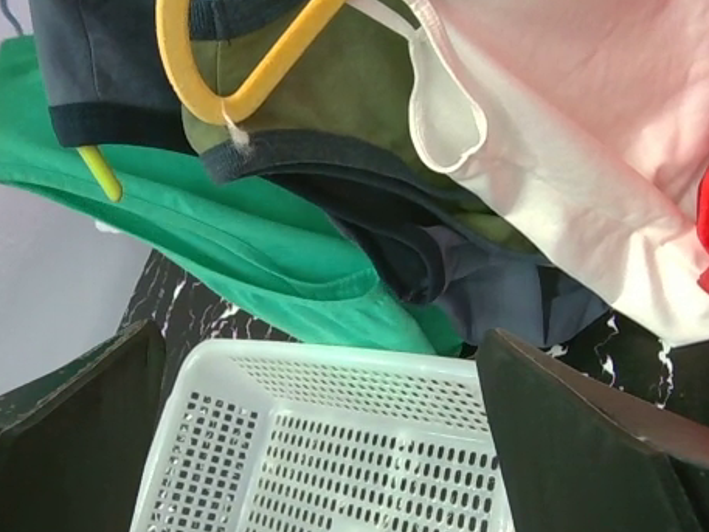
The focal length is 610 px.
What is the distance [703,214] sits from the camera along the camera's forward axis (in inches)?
15.58

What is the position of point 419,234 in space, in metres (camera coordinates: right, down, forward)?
(0.039, -0.019, 0.371)

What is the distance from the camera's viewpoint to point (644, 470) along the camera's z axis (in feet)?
0.242

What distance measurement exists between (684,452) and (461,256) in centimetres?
34.5

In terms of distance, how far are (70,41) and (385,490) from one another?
16.75 inches

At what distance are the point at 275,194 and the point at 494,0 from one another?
159 mm

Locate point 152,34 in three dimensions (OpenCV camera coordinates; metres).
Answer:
(-0.082, -0.094, 0.240)

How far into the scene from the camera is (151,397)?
0.139 m

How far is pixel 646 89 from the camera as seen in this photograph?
1.203 ft

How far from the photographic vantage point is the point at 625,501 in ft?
0.259

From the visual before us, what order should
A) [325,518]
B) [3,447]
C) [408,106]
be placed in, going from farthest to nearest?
1. [325,518]
2. [408,106]
3. [3,447]

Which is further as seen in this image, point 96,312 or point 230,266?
point 96,312

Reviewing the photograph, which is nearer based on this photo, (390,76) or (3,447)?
(3,447)

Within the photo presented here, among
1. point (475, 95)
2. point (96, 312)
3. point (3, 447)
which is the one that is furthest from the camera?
point (96, 312)

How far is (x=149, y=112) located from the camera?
246 mm

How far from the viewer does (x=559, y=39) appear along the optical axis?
1.047 ft

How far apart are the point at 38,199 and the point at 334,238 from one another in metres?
0.636

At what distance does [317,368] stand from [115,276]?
22.03 inches

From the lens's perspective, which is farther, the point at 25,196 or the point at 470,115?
the point at 25,196

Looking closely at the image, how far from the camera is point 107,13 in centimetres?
23.0

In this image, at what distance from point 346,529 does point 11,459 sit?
1.616ft

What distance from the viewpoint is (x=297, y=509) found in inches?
22.14

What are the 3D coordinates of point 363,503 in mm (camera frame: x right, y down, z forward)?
(8, 204, 526)
